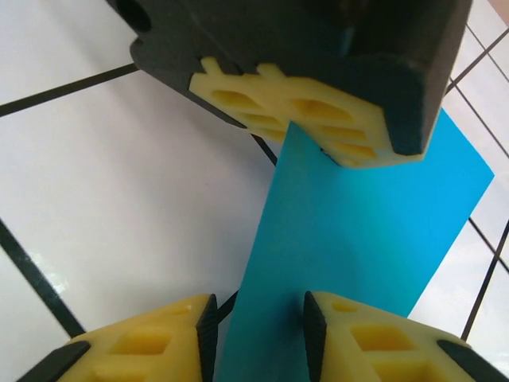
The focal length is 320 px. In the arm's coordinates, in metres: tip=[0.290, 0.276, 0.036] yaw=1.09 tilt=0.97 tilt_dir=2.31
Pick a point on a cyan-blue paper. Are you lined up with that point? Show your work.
Cyan-blue paper: pixel (364, 235)
Spot straight below the gripper: (261, 310)
Offset right in the image ≈ 0.033 m
Offset up in the image ≈ 0.024 m
Image right, in the arm's axes = (cos(yaw), sin(yaw)) = (cos(1.09), sin(1.09)) = (0.462, 0.887)
Image up, in the arm's axes = (-sin(yaw), cos(yaw)) = (-0.887, 0.462)
Move = offset right · image right + offset up · image up = 0.033 · (0.462, 0.887) + 0.024 · (-0.887, 0.462) = (-0.006, 0.040) m
New position = tip + move = (0.290, 0.276) + (-0.006, 0.040) = (0.284, 0.316) m
Distance to move = √((-0.006)² + 0.040²) = 0.040 m
Lined up (within 0.02 m)? 0.040 ≥ 0.02, so no
